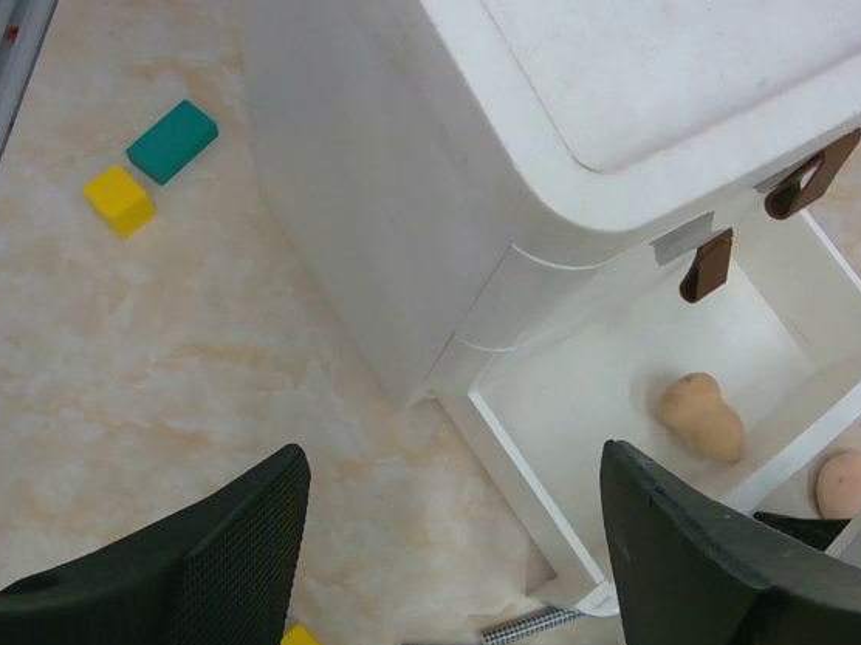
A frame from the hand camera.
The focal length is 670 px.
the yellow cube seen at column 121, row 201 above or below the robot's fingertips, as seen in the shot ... above
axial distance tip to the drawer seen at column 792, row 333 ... 228mm
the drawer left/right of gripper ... right
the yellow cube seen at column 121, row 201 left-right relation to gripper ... left
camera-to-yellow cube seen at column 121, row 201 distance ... 370mm
